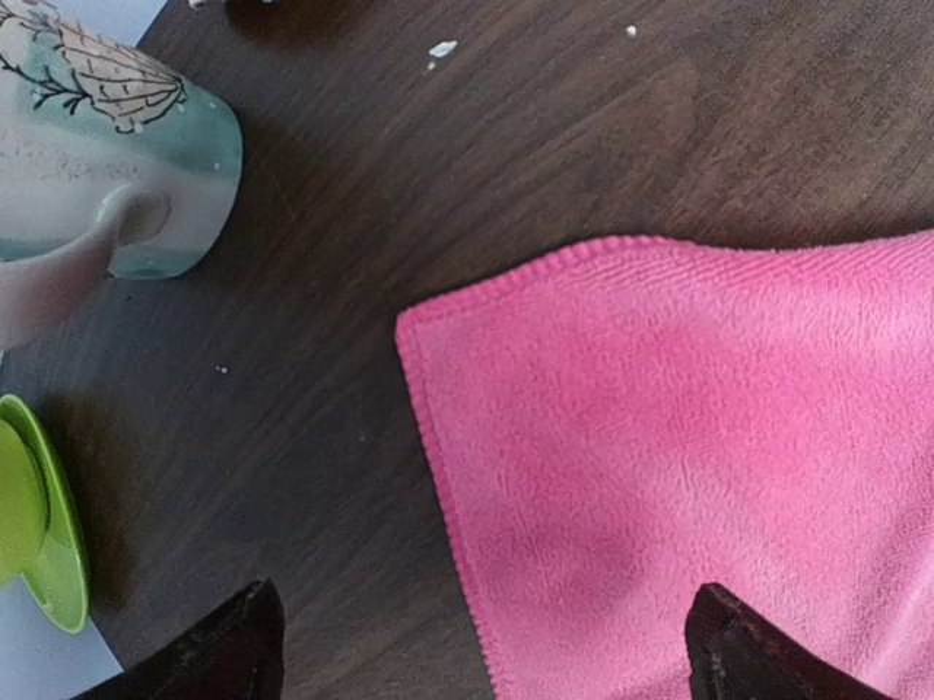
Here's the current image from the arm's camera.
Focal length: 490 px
For the shortest reach from an image edge to the hot pink towel at (x=657, y=419), should the arm enter from the left or right edge? Answer in JSON.
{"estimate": "right"}
If the robot was trying to centre the pale glazed mug at (x=121, y=156), did its aim overshoot to the left? Answer in JSON.
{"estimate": "no"}
